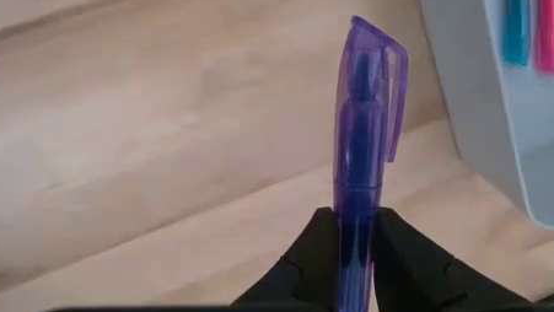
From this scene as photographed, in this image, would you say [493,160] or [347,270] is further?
[493,160]

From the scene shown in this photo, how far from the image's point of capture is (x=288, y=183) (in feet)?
0.872

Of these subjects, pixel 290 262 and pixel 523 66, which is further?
pixel 523 66

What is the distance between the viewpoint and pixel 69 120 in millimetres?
241

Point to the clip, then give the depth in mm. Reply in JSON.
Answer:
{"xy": [374, 47], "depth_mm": 86}

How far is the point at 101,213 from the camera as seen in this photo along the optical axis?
0.260m

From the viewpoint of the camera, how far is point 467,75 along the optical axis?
208mm

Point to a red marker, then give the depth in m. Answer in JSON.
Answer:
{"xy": [548, 4], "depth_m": 0.237}

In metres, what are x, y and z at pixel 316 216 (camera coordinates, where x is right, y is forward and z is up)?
(0.010, 0.098, -0.015)

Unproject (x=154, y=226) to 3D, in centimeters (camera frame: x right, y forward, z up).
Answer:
(-7.8, 26.6, -4.6)

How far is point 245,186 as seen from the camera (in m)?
0.264

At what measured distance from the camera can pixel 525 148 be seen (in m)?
0.272

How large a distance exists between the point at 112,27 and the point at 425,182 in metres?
0.220

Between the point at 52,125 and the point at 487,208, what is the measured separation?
0.975 ft

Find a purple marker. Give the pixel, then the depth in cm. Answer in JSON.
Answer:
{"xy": [358, 146], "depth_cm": 9.1}

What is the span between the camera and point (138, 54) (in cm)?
23.4

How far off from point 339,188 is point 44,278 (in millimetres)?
248

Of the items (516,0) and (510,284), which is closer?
(516,0)

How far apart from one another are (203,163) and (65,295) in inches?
5.02

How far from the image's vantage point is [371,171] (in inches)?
3.66
